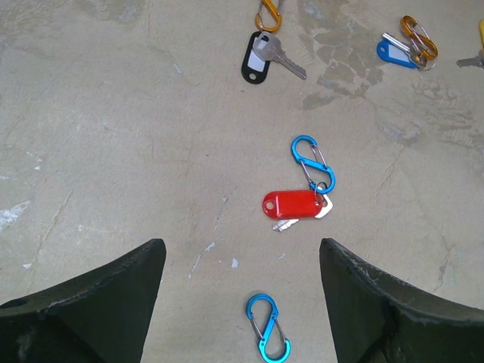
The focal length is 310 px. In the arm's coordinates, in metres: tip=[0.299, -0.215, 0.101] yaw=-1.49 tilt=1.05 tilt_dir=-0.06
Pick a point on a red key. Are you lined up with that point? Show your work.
Red key: pixel (294, 204)
Spot straight below the gripper: (217, 249)
Error right in the image ≈ 0.059 m
Error up in the image ≈ 0.034 m
Image right, in the arm's axes = (cos(yaw), sin(yaw)) = (cos(-1.49), sin(-1.49)) = (0.081, -0.997)
Image up, in the arm's axes = (-sin(yaw), cos(yaw)) = (0.997, 0.081)
Move = error right × image right + error up × image up = 0.059 × (0.081, -0.997) + 0.034 × (0.997, 0.081) = (0.039, -0.056) m
Goal = tip + move = (0.299, -0.215) + (0.039, -0.056) = (0.338, -0.271) m
Distance to move = √(0.039² + (-0.056)²) = 0.068 m
Lined up (within 0.02 m)? 0.068 ≥ 0.02, so no
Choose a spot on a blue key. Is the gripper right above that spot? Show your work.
Blue key: pixel (396, 54)
Spot straight below the gripper: (217, 249)
Error right in the image ≈ 0.164 m
Error up in the image ≈ 0.185 m
Image right, in the arm's axes = (cos(yaw), sin(yaw)) = (cos(-1.49), sin(-1.49)) = (0.081, -0.997)
Image up, in the arm's axes = (-sin(yaw), cos(yaw)) = (0.997, 0.081)
Move = error right × image right + error up × image up = 0.164 × (0.081, -0.997) + 0.185 × (0.997, 0.081) = (0.198, -0.149) m
Goal = tip + move = (0.299, -0.215) + (0.198, -0.149) = (0.497, -0.364) m
Distance to move = √(0.198² + (-0.149)²) = 0.248 m
Lined up (within 0.02 m)? 0.248 ≥ 0.02, so no
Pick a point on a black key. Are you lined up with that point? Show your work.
Black key: pixel (256, 57)
Spot straight below the gripper: (217, 249)
Error right in the image ≈ 0.027 m
Error up in the image ≈ 0.157 m
Image right, in the arm's axes = (cos(yaw), sin(yaw)) = (cos(-1.49), sin(-1.49)) = (0.081, -0.997)
Image up, in the arm's axes = (-sin(yaw), cos(yaw)) = (0.997, 0.081)
Move = error right × image right + error up × image up = 0.027 × (0.081, -0.997) + 0.157 × (0.997, 0.081) = (0.159, -0.014) m
Goal = tip + move = (0.299, -0.215) + (0.159, -0.014) = (0.458, -0.229) m
Distance to move = √(0.159² + (-0.014)²) = 0.160 m
Lined up (within 0.02 m)? 0.160 ≥ 0.02, so no
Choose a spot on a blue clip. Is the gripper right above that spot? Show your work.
Blue clip: pixel (313, 163)
Spot straight below the gripper: (217, 249)
Error right in the image ≈ 0.075 m
Error up in the image ≈ 0.069 m
Image right, in the arm's axes = (cos(yaw), sin(yaw)) = (cos(-1.49), sin(-1.49)) = (0.081, -0.997)
Image up, in the arm's axes = (-sin(yaw), cos(yaw)) = (0.997, 0.081)
Move = error right × image right + error up × image up = 0.075 × (0.081, -0.997) + 0.069 × (0.997, 0.081) = (0.075, -0.069) m
Goal = tip + move = (0.299, -0.215) + (0.075, -0.069) = (0.374, -0.284) m
Distance to move = √(0.075² + (-0.069)²) = 0.102 m
Lined up (within 0.02 m)? 0.102 ≥ 0.02, so no
